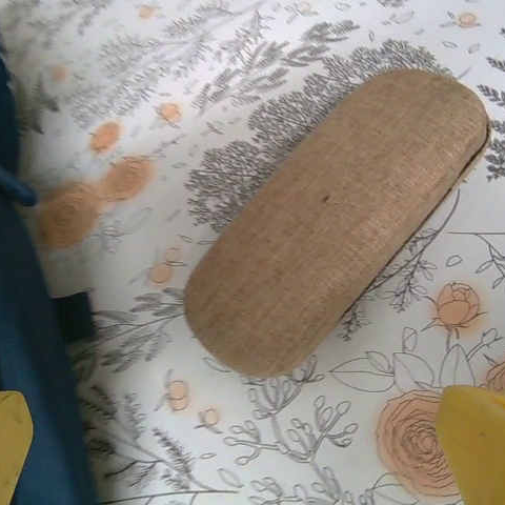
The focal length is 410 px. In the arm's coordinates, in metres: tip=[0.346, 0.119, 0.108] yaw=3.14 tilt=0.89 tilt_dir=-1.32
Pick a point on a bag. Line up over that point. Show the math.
Bag: pixel (4, 315)
Going straight down, the gripper lands at: (295, 418)
Gap right in the picture ≈ -0.103 m
Gap up in the picture ≈ 0.039 m
Picture right, in the arm's axes = (cos(yaw), sin(yaw)) = (cos(3.14), sin(3.14)) = (-1.000, 0.002)
Picture up, in the arm's axes = (-sin(yaw), cos(yaw)) = (-0.002, -1.000)
Move = gap right · picture right + gap up · picture up = -0.103 · (-1.000, 0.002) + 0.039 · (-0.002, -1.000) = (0.103, -0.039) m
Target = tip + move = (0.346, 0.119) + (0.103, -0.039) = (0.449, 0.080) m
Distance to move = √(0.103² + (-0.039)²) = 0.110 m
Lined up before the move (within 0.02 m)? 0.110 ≥ 0.02, so no
